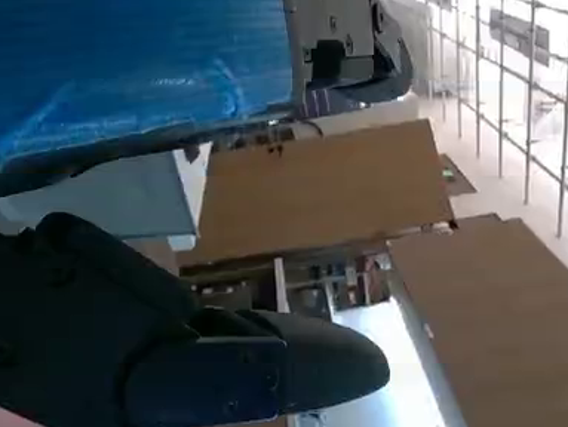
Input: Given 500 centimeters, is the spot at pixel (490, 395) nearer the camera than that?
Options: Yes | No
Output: Yes
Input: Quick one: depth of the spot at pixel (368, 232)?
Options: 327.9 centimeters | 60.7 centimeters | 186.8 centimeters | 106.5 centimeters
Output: 327.9 centimeters
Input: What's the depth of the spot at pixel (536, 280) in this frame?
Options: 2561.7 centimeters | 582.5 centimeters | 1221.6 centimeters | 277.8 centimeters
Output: 277.8 centimeters
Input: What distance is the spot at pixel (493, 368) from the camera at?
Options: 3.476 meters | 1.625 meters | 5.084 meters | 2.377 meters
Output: 2.377 meters
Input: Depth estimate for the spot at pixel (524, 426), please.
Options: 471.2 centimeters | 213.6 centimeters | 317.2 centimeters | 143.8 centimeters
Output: 213.6 centimeters
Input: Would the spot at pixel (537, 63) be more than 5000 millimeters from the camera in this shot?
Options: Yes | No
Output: No
